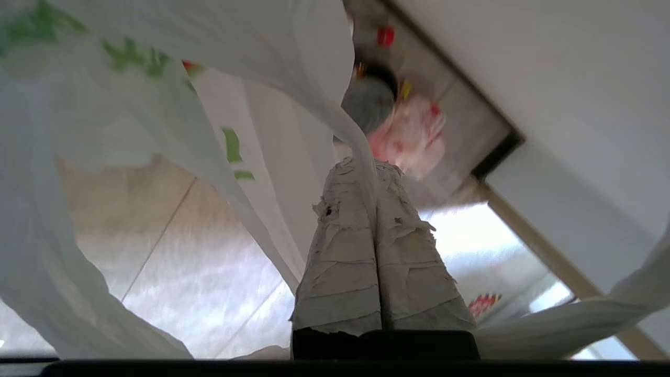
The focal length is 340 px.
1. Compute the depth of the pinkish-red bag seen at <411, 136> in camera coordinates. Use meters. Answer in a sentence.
The camera is separated from the pinkish-red bag seen at <411, 136> by 0.772 m.
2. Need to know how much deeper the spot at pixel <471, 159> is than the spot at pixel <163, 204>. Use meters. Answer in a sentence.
The spot at pixel <471, 159> is more remote from the camera than the spot at pixel <163, 204> by 0.333 m.
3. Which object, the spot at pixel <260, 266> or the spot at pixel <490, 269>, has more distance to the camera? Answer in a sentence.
In this photo, of the spot at pixel <260, 266> and the spot at pixel <490, 269>, the more distant one is the spot at pixel <490, 269>.
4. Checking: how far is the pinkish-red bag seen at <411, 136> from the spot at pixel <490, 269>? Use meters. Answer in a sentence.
Measured in 3D, the distance from the pinkish-red bag seen at <411, 136> to the spot at pixel <490, 269> is 1.098 m.
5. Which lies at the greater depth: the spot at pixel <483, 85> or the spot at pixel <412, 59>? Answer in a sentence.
Looking at the spot at pixel <483, 85> and the spot at pixel <412, 59>, the one further back is the spot at pixel <483, 85>.
